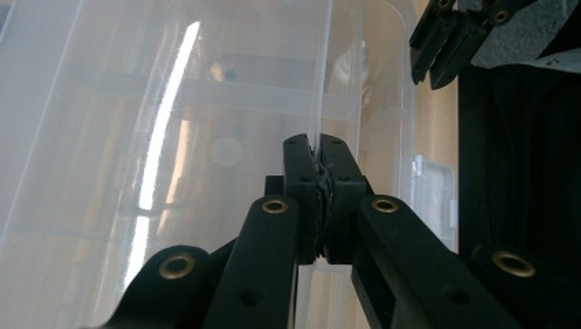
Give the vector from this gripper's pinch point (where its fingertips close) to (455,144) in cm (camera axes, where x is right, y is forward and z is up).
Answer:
(15.1, 17.5, 2.7)

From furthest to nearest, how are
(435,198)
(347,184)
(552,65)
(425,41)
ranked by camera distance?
(552,65)
(435,198)
(425,41)
(347,184)

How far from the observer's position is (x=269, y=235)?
0.223ft

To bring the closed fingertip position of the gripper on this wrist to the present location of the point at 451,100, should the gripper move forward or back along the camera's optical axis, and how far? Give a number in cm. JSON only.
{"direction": "forward", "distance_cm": 18.5}

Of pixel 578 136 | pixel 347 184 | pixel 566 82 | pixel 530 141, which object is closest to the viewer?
pixel 347 184

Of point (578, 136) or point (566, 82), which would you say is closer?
point (578, 136)

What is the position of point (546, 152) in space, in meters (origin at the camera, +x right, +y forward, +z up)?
(0.232, 0.268, 0.011)

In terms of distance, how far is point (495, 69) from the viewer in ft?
1.248

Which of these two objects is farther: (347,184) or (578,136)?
(578,136)

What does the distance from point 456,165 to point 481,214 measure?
5.4cm

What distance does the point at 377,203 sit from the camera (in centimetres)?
7.8

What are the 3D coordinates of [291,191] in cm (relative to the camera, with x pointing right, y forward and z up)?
(0.0, 8.4, -0.7)

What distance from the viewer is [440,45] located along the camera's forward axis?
0.562 ft

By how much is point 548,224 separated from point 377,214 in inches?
10.51

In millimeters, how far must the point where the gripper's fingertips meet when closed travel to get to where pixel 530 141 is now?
278

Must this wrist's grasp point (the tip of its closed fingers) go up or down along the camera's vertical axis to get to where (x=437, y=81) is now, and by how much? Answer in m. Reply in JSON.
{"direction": "up", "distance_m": 0.060}

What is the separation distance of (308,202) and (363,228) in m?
0.018

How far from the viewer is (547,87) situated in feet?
1.014

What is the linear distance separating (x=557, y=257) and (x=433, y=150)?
12.8 centimetres

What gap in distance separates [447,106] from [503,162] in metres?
0.076

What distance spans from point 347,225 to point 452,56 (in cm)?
14.4

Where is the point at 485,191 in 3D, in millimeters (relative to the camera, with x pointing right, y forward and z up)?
(191, 289, -26)

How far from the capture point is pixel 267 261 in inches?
2.38

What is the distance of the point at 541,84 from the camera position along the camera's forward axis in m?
0.315

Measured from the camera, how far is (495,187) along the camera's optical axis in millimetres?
286

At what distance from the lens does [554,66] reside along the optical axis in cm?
33.2

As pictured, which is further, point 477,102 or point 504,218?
point 477,102
